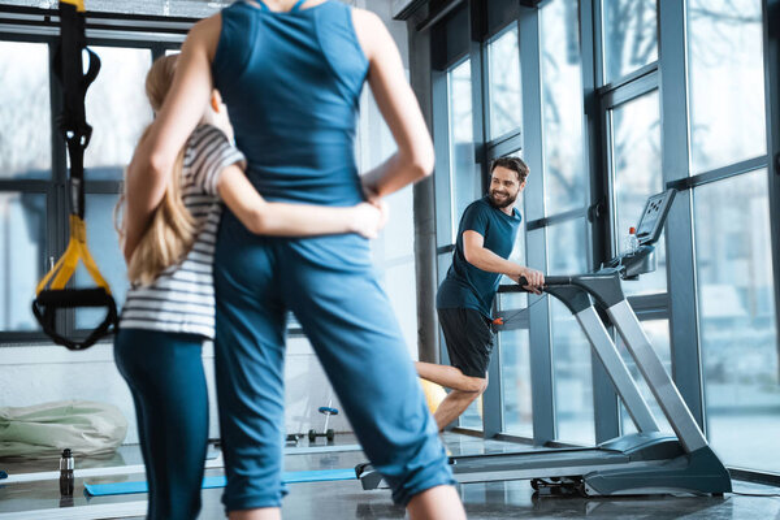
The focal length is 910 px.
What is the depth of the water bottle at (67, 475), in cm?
404.3
